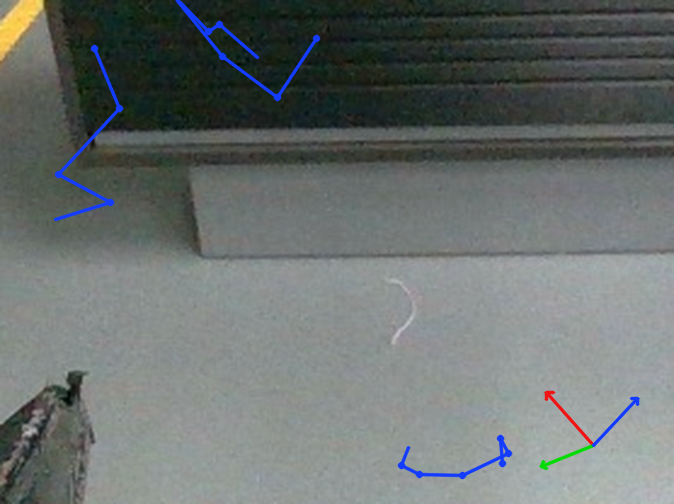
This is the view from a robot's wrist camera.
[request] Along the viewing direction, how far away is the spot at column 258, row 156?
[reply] 96 cm
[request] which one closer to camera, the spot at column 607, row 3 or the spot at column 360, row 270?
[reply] The spot at column 607, row 3
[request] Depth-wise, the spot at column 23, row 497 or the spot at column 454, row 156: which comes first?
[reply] The spot at column 23, row 497
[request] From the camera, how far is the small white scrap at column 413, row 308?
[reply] 98 cm
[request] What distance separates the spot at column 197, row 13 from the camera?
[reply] 89 cm
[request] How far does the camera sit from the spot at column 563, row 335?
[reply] 94 cm
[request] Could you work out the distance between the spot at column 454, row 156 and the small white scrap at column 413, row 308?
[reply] 16 cm
